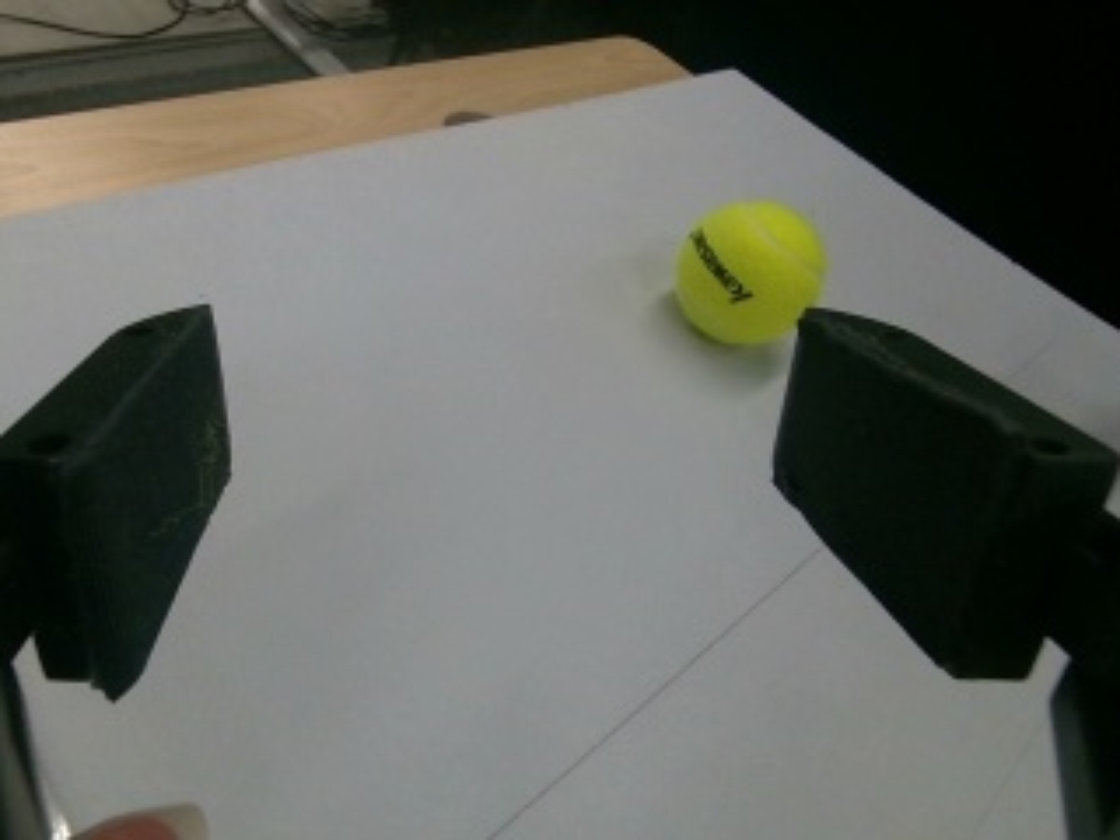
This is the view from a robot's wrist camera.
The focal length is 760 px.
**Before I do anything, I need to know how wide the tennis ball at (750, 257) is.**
0.063 m.

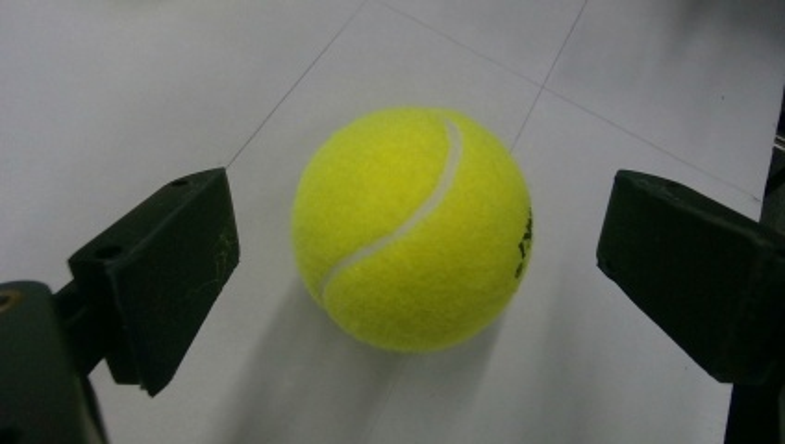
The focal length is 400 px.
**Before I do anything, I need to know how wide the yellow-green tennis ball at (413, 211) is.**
0.059 m.

